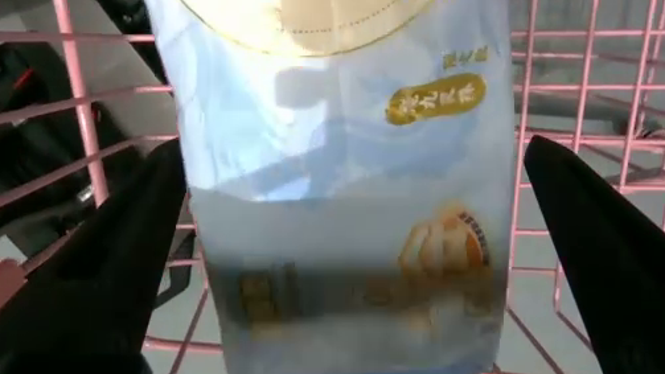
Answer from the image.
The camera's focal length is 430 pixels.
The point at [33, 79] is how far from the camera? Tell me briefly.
From the viewpoint of this photo, the point at [33, 79] is 65.3 centimeters away.

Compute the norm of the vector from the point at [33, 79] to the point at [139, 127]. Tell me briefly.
Between the point at [33, 79] and the point at [139, 127], the distance is 19.6 centimeters.

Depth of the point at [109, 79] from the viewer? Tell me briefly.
Relative to the camera, the point at [109, 79] sits at a depth of 59.9 centimeters.

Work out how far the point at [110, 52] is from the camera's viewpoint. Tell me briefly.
From where the picture was taken, the point at [110, 52] is about 58.6 centimeters away.

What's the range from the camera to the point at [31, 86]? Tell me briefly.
The z-distance from the camera to the point at [31, 86] is 65.6 centimeters.

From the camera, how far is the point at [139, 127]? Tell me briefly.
The z-distance from the camera to the point at [139, 127] is 63.6 centimeters.

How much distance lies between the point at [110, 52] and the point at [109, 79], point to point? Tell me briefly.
A string stretched from the point at [110, 52] to the point at [109, 79] would measure 3.9 centimeters.

